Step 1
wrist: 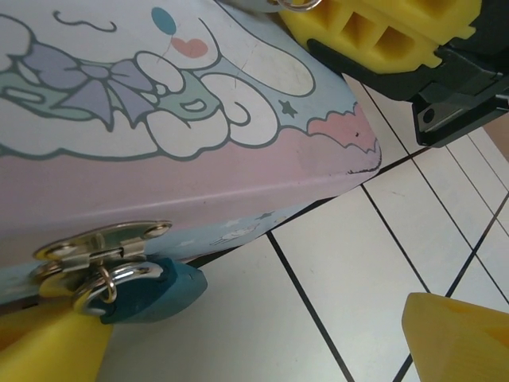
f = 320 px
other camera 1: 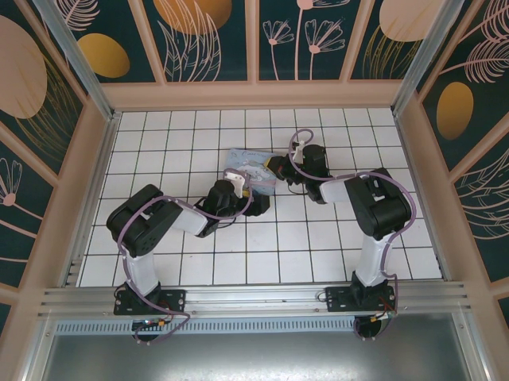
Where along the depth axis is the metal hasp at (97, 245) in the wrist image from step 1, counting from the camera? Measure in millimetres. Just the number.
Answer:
58
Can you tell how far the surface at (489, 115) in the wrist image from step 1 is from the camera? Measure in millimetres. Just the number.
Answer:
112
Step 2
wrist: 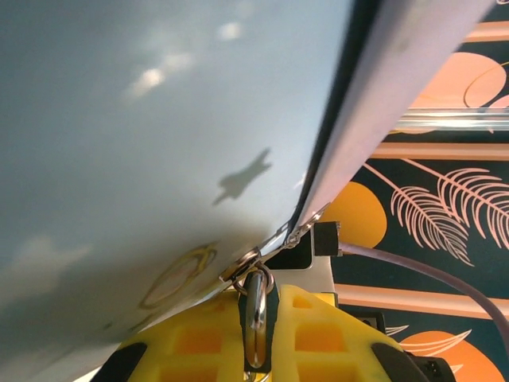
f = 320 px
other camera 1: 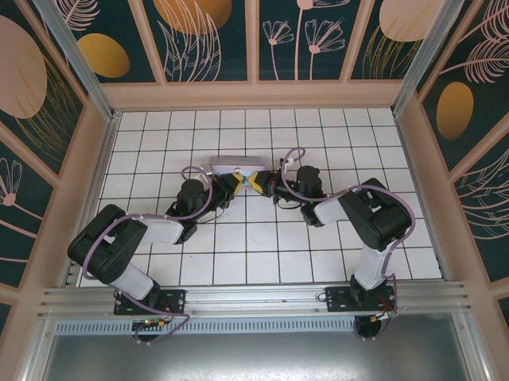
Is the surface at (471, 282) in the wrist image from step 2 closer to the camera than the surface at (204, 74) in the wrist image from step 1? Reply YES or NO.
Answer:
NO
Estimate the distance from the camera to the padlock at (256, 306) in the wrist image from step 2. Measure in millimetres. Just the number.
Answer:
70
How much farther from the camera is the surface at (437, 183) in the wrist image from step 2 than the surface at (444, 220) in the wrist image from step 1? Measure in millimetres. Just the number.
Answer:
459
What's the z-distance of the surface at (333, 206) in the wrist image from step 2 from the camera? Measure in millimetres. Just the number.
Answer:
761
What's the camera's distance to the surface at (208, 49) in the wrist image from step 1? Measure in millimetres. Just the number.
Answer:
78
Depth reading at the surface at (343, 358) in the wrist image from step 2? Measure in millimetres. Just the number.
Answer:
59
